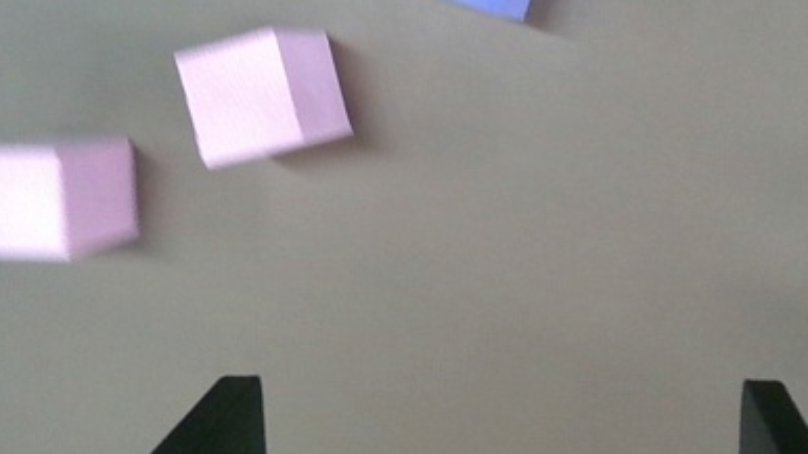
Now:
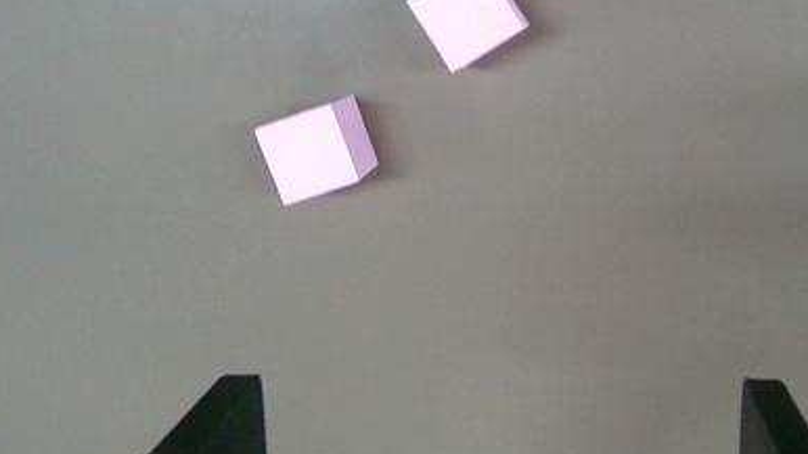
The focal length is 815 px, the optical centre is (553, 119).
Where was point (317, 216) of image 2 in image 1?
[52, 266]
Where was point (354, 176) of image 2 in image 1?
[61, 249]
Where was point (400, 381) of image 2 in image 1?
out of view
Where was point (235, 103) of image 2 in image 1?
[1, 104]
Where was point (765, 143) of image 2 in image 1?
[595, 376]
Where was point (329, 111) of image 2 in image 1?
[54, 161]
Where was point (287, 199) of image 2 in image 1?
out of view
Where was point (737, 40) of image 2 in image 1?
[598, 236]
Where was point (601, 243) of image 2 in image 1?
[361, 423]
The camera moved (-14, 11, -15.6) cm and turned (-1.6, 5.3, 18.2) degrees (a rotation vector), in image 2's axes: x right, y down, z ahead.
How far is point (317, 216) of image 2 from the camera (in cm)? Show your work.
Match in image 1: (52, 266)
Lens distortion: small
Without the rotation = (52, 266) rotated by (1.6, -5.3, -18.2) degrees = (21, 420)
Disparity in x = 21 - 317 = -296 px
Pixels from centre = 21 - 553 = -532 px
Depth = (focal length * move right - pixels from centre * move ahead) / disparity = (815 * (-14) - (-532) * (-15.6)) / (-296) = (-11410 - 8299.2) / (-296) = -19709.2 / (-296) = 66.6 cm
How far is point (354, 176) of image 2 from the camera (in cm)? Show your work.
Match in image 1: (61, 249)
Lens distortion: small
Without the rotation = (61, 249) rotated by (1.6, -5.3, -18.2) degrees = (24, 400)
Disparity in x = 24 - 354 = -330 px
Pixels from centre = 24 - 553 = -529 px
Depth = (focal length * move right - pixels from centre * move ahead) / disparity = (815 * (-14) - (-529) * (-15.6)) / (-330) = (-11410 - 8252.4) / (-330) = -19662.4 / (-330) = 59.6 cm
